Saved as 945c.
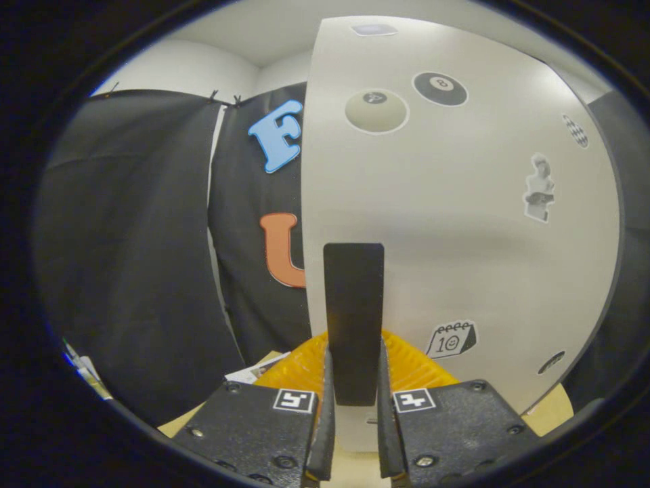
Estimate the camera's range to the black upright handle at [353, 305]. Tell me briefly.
Roughly 0.108 metres.
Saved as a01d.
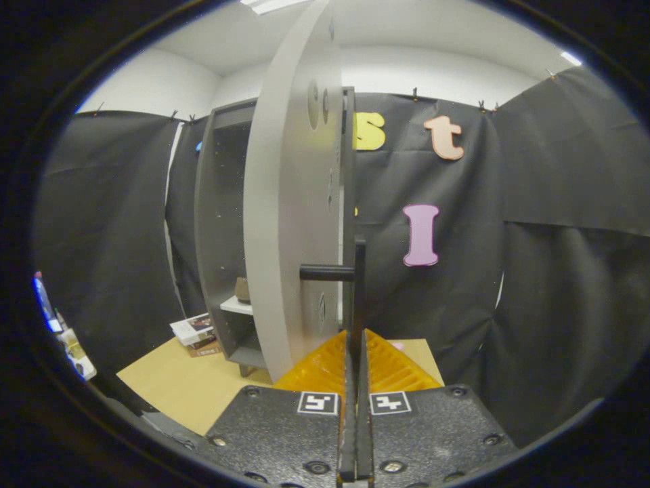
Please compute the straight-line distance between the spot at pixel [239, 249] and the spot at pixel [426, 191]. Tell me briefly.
Close to 0.786 metres.
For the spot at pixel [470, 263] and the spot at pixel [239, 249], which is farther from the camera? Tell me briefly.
The spot at pixel [470, 263], by depth.
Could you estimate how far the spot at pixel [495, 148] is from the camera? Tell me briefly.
I'd say 0.712 metres.
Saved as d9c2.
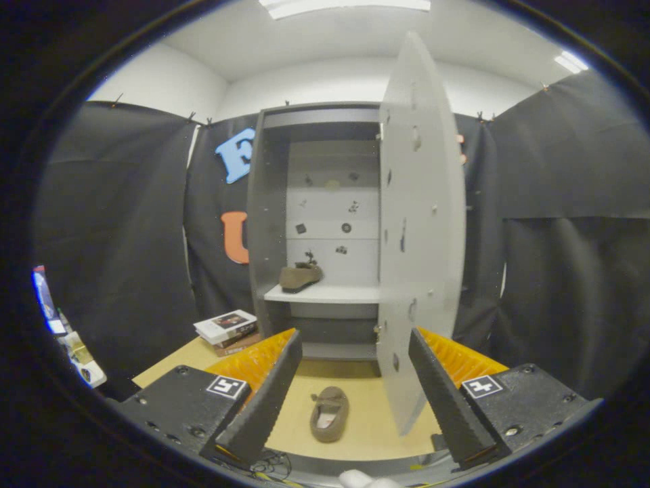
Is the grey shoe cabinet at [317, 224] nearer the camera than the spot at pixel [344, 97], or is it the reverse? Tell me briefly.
It's the grey shoe cabinet at [317, 224].
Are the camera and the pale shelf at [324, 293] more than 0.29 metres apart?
Yes
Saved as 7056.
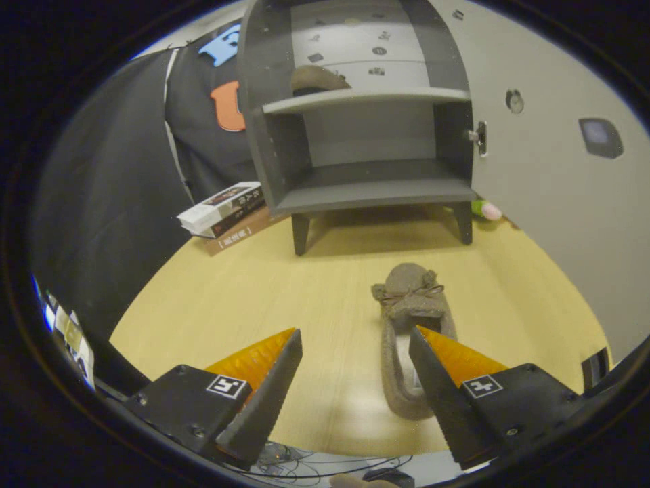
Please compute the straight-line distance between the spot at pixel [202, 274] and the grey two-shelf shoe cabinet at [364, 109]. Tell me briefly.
My estimate is 0.618 metres.
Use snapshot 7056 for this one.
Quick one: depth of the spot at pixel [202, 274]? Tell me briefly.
I'd say 0.455 metres.
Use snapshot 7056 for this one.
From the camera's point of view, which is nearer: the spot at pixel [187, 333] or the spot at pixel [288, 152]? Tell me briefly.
The spot at pixel [187, 333], by the look of it.
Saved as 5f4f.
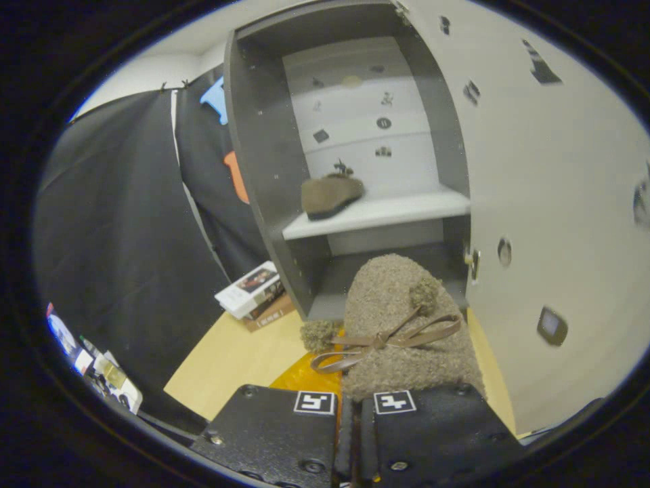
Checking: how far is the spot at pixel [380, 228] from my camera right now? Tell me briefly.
About 0.651 metres from the camera.
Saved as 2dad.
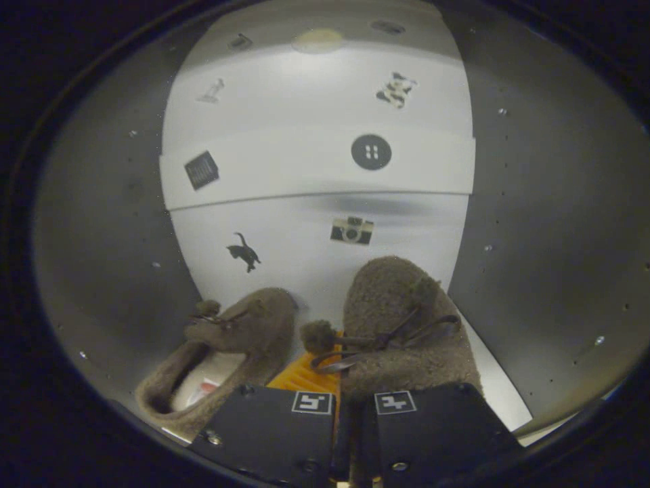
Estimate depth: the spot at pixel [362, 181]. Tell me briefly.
It's about 0.197 metres away.
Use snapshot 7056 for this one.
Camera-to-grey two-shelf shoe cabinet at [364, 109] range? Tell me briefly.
Roughly 0.457 metres from the viewpoint.
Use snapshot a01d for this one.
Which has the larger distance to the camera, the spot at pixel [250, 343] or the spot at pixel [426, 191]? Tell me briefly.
The spot at pixel [426, 191] sits farther back.
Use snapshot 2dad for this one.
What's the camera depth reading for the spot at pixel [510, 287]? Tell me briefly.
It's about 0.145 metres away.
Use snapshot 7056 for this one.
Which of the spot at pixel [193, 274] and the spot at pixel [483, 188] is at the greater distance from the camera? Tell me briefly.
The more distant is the spot at pixel [193, 274].
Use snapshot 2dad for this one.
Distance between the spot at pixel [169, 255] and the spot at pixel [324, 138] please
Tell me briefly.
Close to 0.223 metres.
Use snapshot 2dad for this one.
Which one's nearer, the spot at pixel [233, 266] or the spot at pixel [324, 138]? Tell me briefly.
The spot at pixel [324, 138].
